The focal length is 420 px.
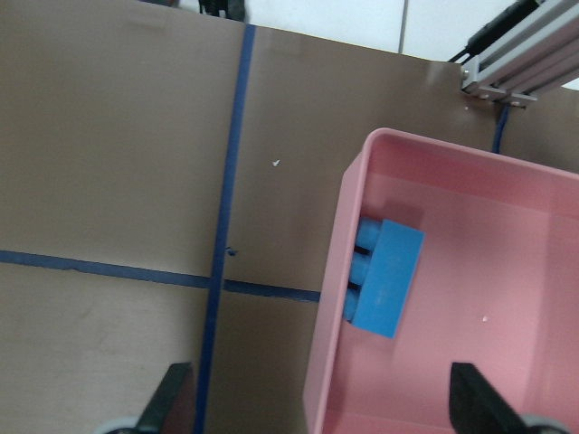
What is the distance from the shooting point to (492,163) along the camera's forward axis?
310 mm

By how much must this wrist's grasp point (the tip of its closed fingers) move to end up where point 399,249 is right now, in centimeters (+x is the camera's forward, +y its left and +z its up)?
(19.1, -7.7, 3.1)

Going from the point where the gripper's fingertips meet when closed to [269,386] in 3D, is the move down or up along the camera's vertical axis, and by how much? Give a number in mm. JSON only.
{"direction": "down", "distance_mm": 95}

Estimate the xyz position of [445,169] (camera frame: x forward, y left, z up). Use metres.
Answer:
(0.346, -0.126, 0.039)

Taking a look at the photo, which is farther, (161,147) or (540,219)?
(540,219)

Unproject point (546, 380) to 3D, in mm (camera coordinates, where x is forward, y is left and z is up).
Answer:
(399, -243, -157)

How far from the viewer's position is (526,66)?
0.337 m

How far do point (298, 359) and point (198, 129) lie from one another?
22.7 centimetres

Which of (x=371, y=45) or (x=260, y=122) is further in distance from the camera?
(x=371, y=45)

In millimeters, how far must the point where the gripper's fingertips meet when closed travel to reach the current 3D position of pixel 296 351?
228

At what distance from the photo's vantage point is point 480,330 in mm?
393

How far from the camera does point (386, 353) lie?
1.259 ft

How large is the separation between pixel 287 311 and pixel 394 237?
4.62 inches

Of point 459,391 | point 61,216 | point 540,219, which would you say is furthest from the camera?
point 540,219

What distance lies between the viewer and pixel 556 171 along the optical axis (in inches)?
12.13

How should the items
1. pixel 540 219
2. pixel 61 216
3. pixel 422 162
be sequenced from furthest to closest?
1. pixel 540 219
2. pixel 61 216
3. pixel 422 162

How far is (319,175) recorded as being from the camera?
385mm

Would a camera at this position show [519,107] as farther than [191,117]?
Yes

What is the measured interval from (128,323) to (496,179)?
335mm

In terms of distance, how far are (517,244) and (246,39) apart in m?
0.319

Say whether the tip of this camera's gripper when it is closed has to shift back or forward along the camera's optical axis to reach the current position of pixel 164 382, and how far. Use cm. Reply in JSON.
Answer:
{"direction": "back", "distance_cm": 3.1}

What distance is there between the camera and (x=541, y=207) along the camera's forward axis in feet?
1.291

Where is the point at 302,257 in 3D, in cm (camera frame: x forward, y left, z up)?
(38.2, -0.8, -3.7)

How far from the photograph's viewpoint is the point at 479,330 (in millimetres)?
393

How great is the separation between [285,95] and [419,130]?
13.0 centimetres

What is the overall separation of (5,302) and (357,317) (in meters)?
0.300

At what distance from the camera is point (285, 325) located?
37.9cm
